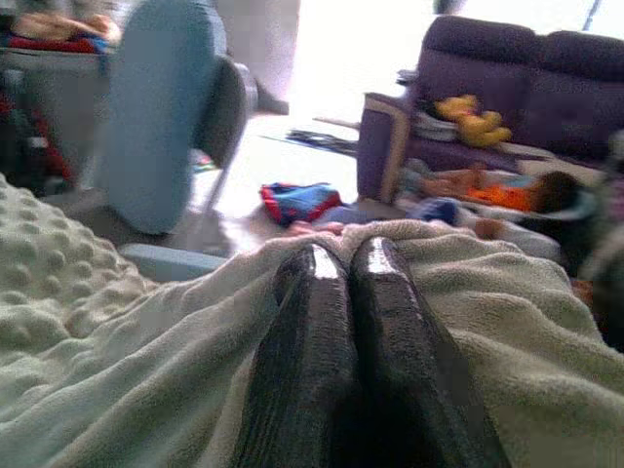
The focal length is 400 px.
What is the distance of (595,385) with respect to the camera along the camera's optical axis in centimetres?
7.7

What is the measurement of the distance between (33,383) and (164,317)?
60 mm

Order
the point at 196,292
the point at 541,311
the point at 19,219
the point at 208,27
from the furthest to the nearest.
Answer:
1. the point at 208,27
2. the point at 19,219
3. the point at 196,292
4. the point at 541,311

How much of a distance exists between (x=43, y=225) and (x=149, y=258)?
0.136 metres

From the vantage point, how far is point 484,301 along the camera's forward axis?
101 millimetres

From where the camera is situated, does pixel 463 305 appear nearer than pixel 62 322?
Yes

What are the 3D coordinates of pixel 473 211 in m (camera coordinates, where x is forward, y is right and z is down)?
(1.303, 0.531, -0.069)

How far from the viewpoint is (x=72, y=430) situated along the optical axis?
0.095 meters

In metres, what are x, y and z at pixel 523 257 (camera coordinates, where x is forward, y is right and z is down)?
(0.114, 0.061, 0.007)

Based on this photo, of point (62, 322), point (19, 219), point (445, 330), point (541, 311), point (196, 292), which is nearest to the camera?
point (445, 330)

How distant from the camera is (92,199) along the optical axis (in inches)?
35.55

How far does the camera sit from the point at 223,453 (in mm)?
77

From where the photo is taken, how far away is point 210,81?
0.730 metres

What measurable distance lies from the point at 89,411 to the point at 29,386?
7.1 centimetres

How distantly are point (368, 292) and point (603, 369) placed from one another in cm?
5.3

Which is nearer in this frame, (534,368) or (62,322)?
(534,368)

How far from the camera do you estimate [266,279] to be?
0.113m

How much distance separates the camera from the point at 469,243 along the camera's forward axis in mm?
123

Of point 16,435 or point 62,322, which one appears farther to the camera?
point 62,322

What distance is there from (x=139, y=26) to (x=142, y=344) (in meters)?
0.824

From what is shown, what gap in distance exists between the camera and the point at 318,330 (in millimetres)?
61

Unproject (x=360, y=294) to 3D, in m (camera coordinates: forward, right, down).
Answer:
(0.075, 0.009, 0.012)
